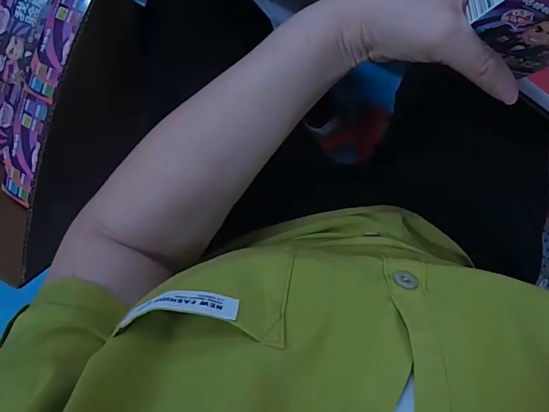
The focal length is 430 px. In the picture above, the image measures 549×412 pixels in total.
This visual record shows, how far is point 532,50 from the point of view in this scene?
7.77 inches

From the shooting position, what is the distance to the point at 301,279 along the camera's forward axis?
198 millimetres

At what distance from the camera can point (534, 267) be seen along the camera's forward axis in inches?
14.85

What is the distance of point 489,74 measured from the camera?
0.633ft
